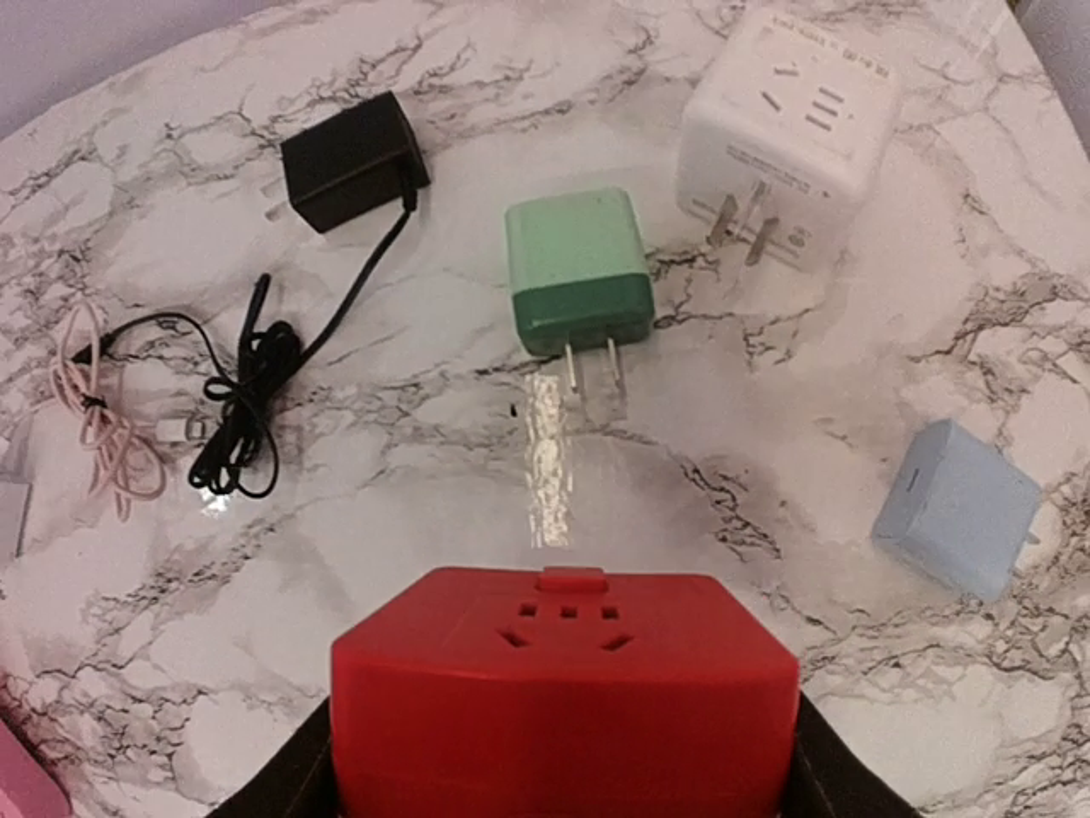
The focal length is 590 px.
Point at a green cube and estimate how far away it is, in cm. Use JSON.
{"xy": [581, 280], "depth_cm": 16.7}
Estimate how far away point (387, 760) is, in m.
0.062
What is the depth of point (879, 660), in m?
0.156
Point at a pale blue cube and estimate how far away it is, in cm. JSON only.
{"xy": [959, 510], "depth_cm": 13.8}
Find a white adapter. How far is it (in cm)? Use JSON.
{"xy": [789, 120], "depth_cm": 13.6}
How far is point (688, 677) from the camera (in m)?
0.061
